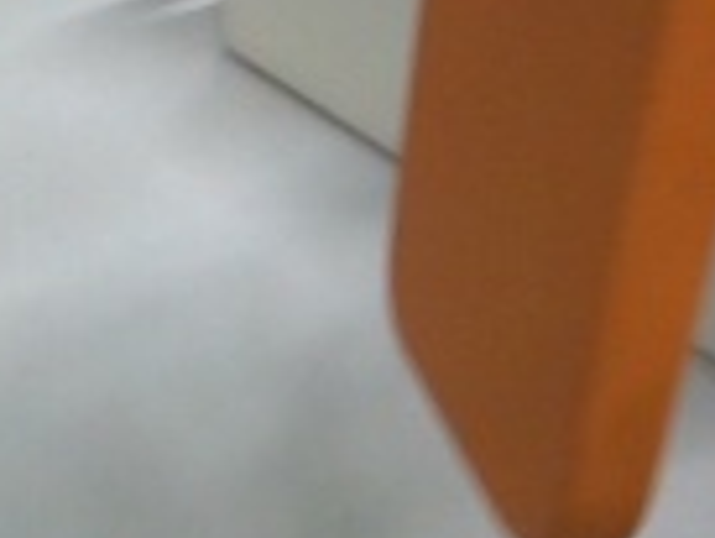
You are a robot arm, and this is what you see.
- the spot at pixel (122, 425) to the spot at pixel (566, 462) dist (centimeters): 18.2
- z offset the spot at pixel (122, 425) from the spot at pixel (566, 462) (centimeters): 15.9
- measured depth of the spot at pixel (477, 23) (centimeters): 16.2
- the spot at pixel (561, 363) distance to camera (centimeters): 13.9
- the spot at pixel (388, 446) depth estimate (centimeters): 31.2
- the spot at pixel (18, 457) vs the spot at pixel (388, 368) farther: spot at pixel (388, 368)
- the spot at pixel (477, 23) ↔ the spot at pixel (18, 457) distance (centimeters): 17.8
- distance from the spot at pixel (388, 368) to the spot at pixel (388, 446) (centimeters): 2.9
